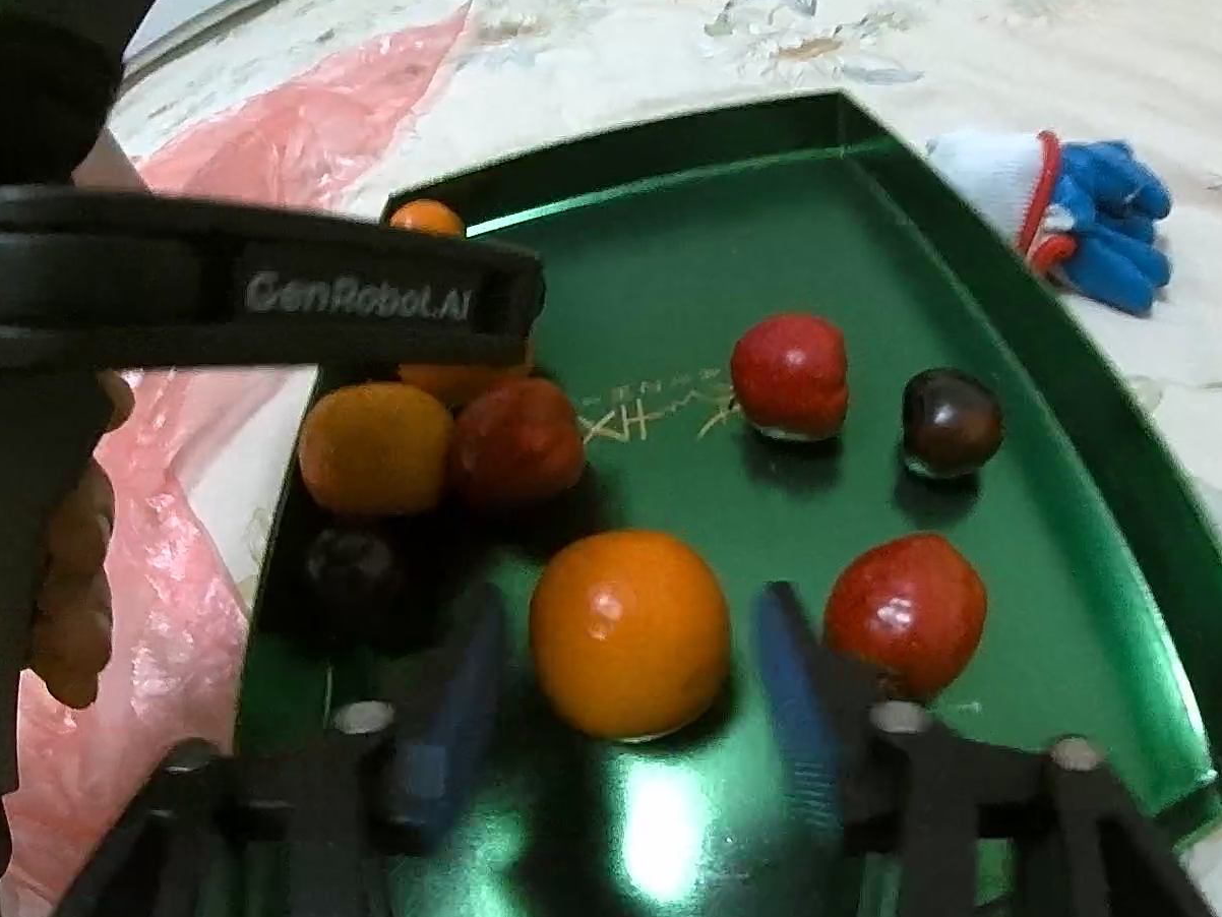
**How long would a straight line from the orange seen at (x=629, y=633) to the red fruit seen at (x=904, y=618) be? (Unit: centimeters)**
5.0

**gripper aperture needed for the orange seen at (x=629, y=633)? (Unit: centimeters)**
3.6

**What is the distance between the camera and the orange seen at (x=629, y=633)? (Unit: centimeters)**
10.0

